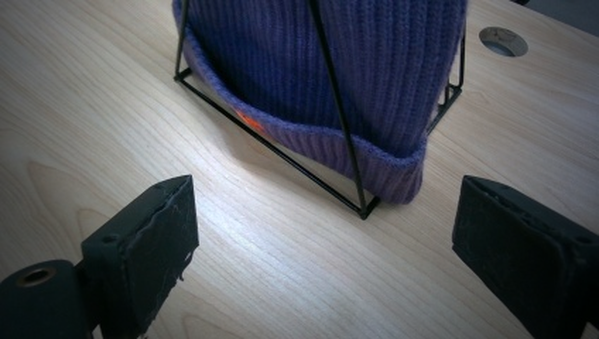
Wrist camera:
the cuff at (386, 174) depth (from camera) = 164 millimeters
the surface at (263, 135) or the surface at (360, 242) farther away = the surface at (263, 135)
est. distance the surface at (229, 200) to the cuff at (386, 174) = 102 millimeters
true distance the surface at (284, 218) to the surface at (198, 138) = 89 millimeters
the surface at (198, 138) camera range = 227 millimeters
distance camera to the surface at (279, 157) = 223 millimeters
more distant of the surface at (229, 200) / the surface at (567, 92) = the surface at (567, 92)
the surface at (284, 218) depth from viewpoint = 198 millimeters
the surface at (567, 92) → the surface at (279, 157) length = 274 millimeters
